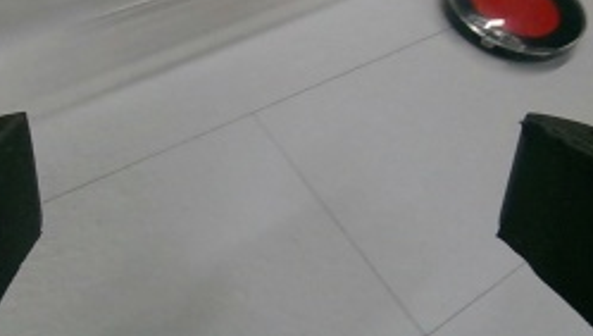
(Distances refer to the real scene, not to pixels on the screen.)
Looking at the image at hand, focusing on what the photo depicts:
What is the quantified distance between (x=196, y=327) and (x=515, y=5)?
0.195m

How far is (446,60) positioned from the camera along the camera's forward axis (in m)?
0.221

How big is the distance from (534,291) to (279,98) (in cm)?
10.5

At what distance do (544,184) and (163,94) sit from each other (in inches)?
5.13

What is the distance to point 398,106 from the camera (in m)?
0.201

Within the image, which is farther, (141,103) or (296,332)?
(141,103)

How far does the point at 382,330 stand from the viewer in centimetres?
15.1

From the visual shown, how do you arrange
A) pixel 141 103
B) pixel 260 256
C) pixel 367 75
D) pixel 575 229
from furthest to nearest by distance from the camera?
pixel 367 75
pixel 141 103
pixel 260 256
pixel 575 229

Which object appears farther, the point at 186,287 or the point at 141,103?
the point at 141,103

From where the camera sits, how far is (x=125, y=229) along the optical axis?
0.149 metres

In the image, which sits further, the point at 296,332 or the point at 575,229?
the point at 296,332

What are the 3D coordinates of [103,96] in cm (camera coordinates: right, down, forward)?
(-6.7, -2.5, 17.5)

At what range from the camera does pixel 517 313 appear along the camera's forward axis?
164 millimetres

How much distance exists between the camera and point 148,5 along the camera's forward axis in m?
0.205

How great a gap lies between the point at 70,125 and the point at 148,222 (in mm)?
45

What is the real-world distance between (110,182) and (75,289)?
36 millimetres

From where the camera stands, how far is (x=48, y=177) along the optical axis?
0.153 meters

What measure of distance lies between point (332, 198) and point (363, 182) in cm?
1.3

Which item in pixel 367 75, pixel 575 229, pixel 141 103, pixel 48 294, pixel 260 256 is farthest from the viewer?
pixel 367 75

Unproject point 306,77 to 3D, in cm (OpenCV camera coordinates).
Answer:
(0.3, -3.4, 20.0)

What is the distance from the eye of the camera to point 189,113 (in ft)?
0.585

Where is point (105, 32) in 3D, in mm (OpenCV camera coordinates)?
(-73, -52, 192)

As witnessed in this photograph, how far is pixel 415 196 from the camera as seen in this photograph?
7.06 inches
